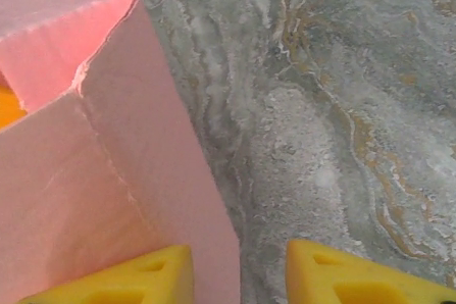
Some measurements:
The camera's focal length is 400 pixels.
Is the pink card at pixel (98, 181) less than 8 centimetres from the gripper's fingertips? Yes
